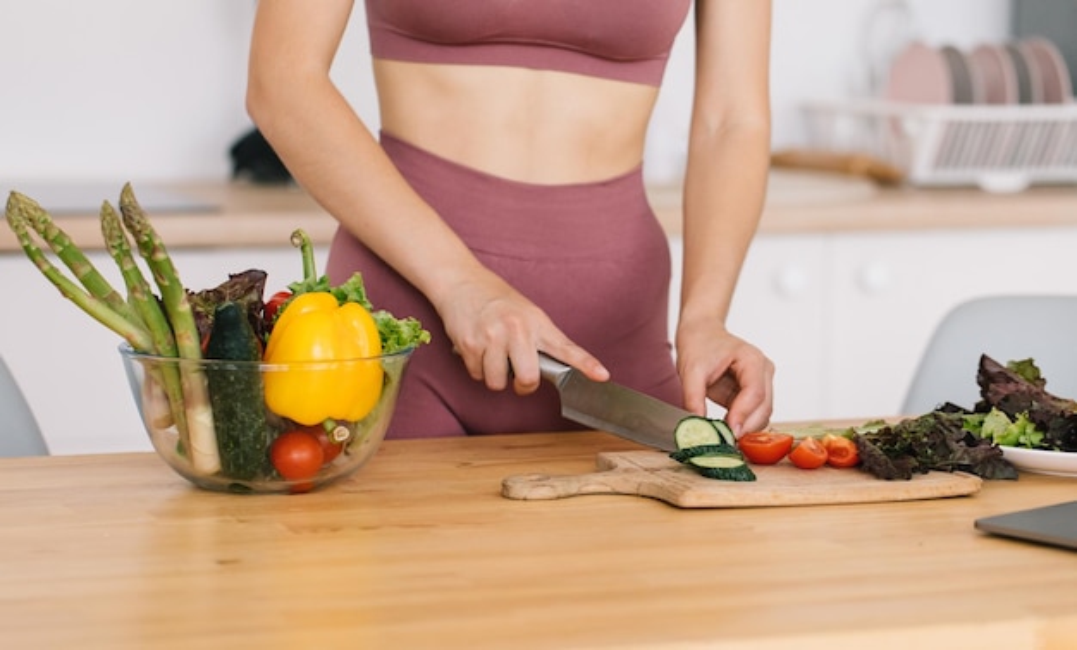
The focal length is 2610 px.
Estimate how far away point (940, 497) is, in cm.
224.0
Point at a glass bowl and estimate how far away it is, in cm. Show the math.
Location: (265, 416)
Edges: (141, 416), (389, 420)
Size in pixels = √((389 − 141)² + (420 − 416)²) = 248 px
Real size ≈ 20.7 cm
Distance from the camera = focal length × real size ÷ size in pixels = 2610 × 20.7 ÷ 248 = 217.9 cm
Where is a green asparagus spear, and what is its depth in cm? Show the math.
Location: (179, 329)
Edges: (128, 184), (217, 470)
Size in pixels = √((217 − 128)² + (470 − 184)²) = 300 px
Real size ≈ 24.9 cm
Distance from the camera = focal length × real size ÷ size in pixels = 2610 × 24.9 ÷ 300 = 216.6 cm
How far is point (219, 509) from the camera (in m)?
2.171
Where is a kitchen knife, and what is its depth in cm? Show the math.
Location: (613, 406)
Edges: (539, 368), (675, 442)
Size in pixels = √((675 − 539)² + (442 − 368)²) = 155 px
Real size ≈ 14.0 cm
Distance from the camera = focal length × real size ÷ size in pixels = 2610 × 14.0 ÷ 155 = 235.7 cm
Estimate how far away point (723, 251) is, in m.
2.722
